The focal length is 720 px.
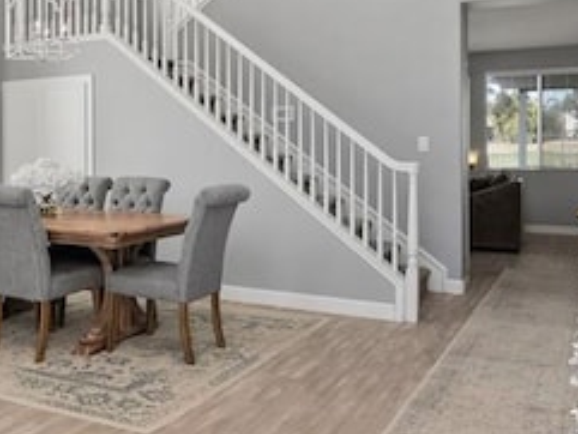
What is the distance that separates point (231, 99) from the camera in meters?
6.28

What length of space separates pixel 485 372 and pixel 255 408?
143 cm

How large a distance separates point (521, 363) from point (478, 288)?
2.29 m

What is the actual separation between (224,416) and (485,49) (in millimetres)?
9613

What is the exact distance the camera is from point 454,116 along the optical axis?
248 inches

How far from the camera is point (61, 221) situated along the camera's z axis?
423cm

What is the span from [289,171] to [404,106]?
4.27 feet

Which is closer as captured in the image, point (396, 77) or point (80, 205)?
point (80, 205)

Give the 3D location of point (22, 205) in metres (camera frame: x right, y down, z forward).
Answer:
(-1.45, -0.06, 3.72)

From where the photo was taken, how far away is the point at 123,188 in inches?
200

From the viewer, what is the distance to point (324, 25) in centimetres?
678

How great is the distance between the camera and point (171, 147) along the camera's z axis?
19.2 ft

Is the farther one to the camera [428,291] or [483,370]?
[428,291]

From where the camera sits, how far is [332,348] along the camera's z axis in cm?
457

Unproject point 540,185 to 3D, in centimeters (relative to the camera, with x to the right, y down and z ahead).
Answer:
(370, -54, 1172)

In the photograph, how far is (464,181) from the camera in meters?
6.43

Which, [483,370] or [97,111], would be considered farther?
[97,111]

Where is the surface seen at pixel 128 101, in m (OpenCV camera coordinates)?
(-1.40, -1.00, 5.97)

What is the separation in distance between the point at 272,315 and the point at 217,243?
1.25m

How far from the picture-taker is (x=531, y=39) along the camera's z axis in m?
10.9

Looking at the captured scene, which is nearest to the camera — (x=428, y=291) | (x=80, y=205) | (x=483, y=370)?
(x=483, y=370)

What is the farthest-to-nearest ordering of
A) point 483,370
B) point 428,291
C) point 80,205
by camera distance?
point 428,291 → point 80,205 → point 483,370

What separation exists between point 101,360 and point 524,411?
2187 millimetres
